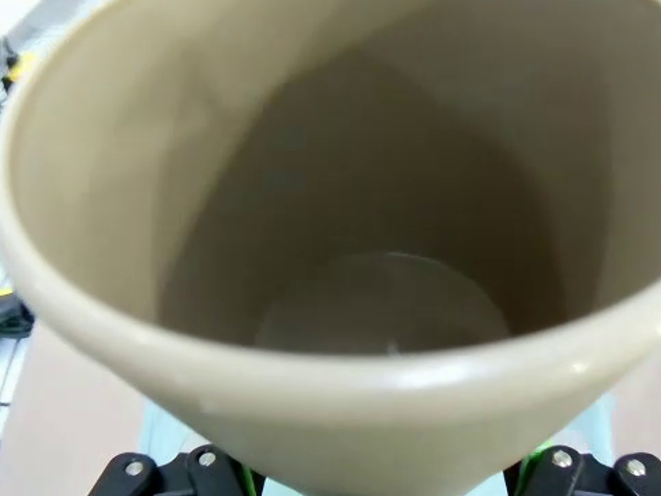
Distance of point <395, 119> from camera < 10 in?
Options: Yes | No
Yes
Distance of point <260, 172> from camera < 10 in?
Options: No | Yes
Yes
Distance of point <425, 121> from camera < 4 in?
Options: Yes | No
No
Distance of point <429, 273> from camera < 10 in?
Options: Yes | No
Yes
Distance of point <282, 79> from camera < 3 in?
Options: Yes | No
No
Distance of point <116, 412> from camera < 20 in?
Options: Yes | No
Yes
